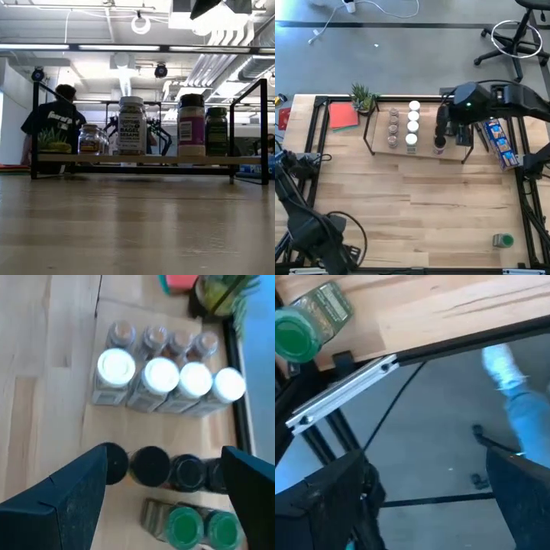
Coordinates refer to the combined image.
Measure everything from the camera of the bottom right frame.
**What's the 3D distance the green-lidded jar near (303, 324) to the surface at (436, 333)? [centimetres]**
15.9

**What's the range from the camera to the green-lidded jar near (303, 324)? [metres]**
0.205

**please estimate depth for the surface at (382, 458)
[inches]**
63.8

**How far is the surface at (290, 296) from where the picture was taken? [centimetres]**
28.8

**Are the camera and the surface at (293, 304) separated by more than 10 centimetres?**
yes

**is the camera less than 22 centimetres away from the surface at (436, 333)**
no

